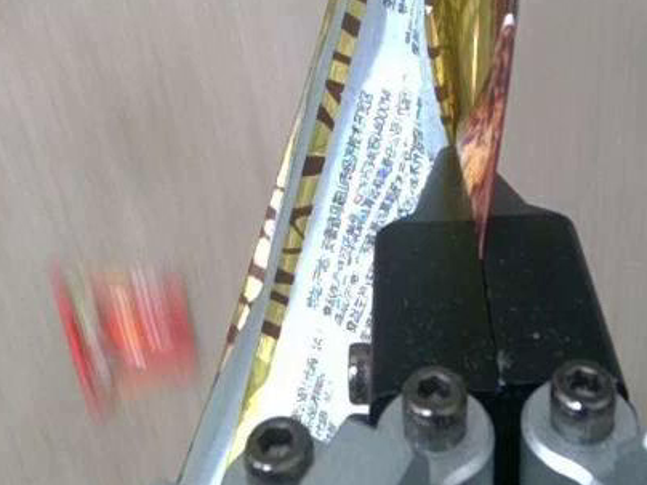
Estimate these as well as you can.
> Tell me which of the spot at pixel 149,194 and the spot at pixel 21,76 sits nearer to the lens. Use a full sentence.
Between the spot at pixel 149,194 and the spot at pixel 21,76, the one that comes first in depth is the spot at pixel 149,194.
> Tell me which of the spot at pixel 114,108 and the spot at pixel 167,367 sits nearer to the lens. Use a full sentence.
Between the spot at pixel 114,108 and the spot at pixel 167,367, the one that comes first in depth is the spot at pixel 167,367.
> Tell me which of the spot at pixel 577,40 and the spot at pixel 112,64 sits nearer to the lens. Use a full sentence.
Between the spot at pixel 577,40 and the spot at pixel 112,64, the one that comes first in depth is the spot at pixel 577,40.
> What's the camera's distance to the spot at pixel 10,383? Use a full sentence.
From the lens, the spot at pixel 10,383 is about 453mm away.
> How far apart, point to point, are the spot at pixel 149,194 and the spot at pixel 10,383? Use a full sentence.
The vector from the spot at pixel 149,194 to the spot at pixel 10,383 has a length of 110mm.
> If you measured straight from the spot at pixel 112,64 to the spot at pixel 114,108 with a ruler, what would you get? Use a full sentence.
The 3D distance between the spot at pixel 112,64 and the spot at pixel 114,108 comes to 31mm.
